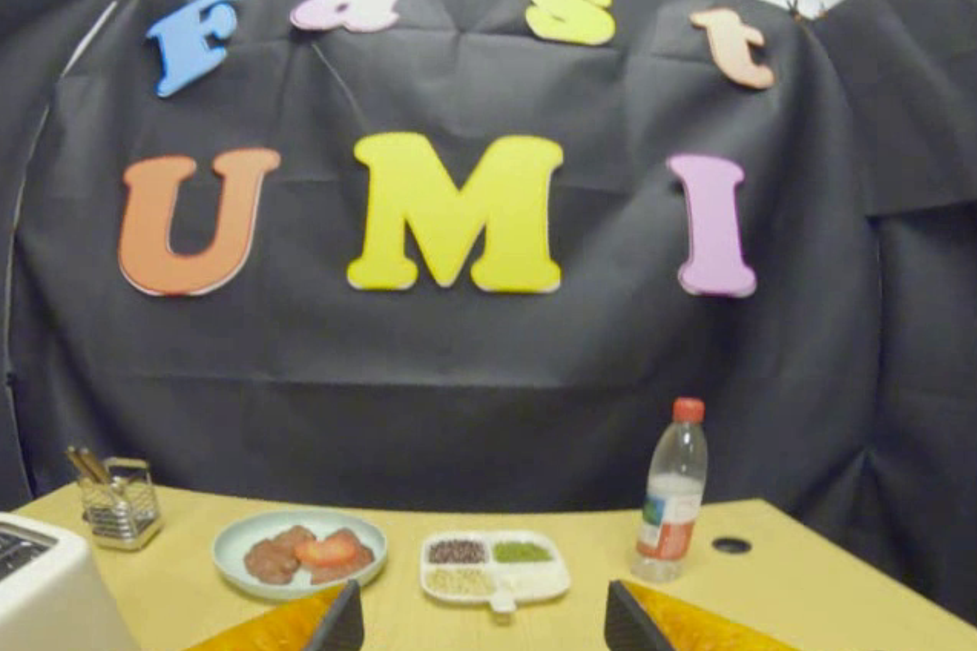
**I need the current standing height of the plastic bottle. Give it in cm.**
22.4 cm

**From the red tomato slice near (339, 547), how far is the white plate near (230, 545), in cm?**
14.0 cm

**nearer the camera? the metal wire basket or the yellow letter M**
the metal wire basket

